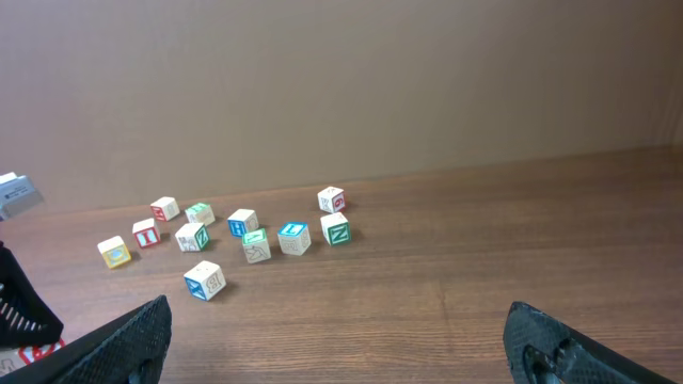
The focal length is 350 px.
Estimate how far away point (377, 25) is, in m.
0.53
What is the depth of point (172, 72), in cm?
56.9
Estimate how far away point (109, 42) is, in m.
0.55
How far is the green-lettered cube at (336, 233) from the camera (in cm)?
45.5
